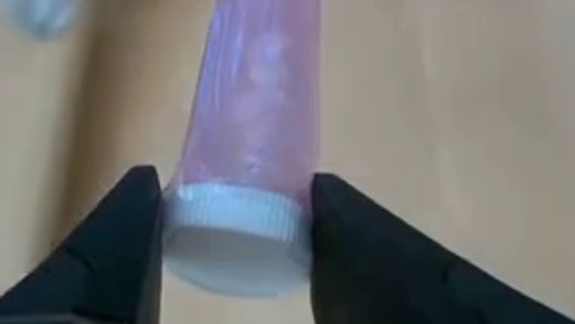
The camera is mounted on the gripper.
- I'd like the distance from the camera to pixel 31,215. I need it in centimeters. Digits only.
= 25.2
- I'm checking: the pink bottle at 245,118 further than 20 cm from the camera?
= Nope
- So how far away from us is pixel 326,112 in this picture? I need it in centimeters. Digits only.
= 29.3
- depth of pixel 529,225
I need it in centimeters. Digits only.
= 26.8
- Tell me the distance from the viewpoint to pixel 49,266. I need it in centimeters. Digits only.
= 7.1
- Is pixel 525,197 further away from the camera than pixel 272,77?
= Yep
- Tell me the distance from the viewpoint to pixel 272,314. I need it in centimeters. Digits only.
= 27.4
